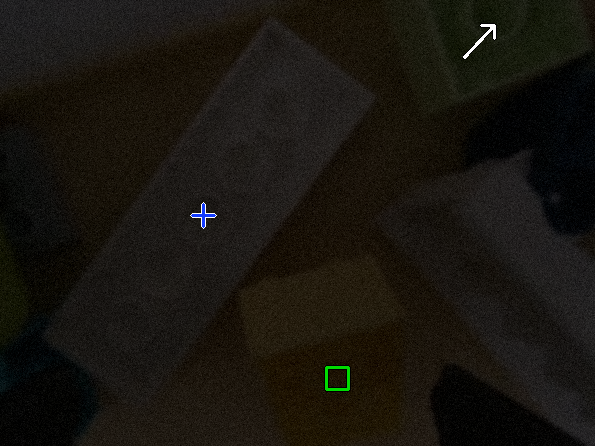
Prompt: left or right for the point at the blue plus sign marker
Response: left

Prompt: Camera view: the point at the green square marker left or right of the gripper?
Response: right

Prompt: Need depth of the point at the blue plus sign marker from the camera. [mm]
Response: 108

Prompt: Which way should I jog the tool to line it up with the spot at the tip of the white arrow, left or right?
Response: right

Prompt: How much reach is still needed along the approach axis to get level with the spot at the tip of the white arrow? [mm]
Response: 38

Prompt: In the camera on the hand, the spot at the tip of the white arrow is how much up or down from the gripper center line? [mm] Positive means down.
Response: -71

